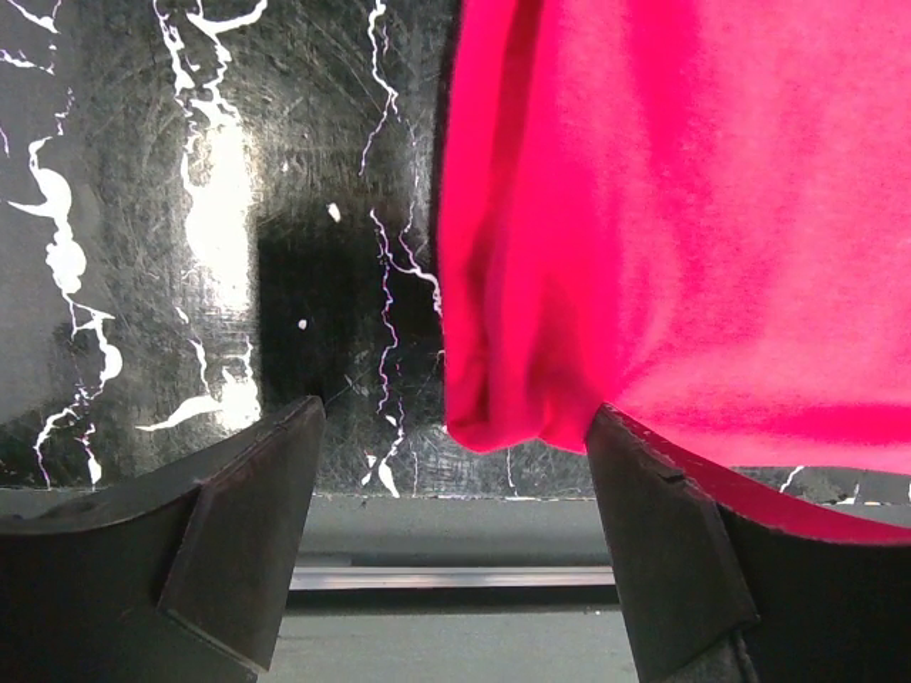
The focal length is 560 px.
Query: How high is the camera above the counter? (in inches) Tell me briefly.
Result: The camera is at 5.6 inches.
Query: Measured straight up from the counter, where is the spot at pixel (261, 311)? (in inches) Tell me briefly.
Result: Its height is 0.0 inches.
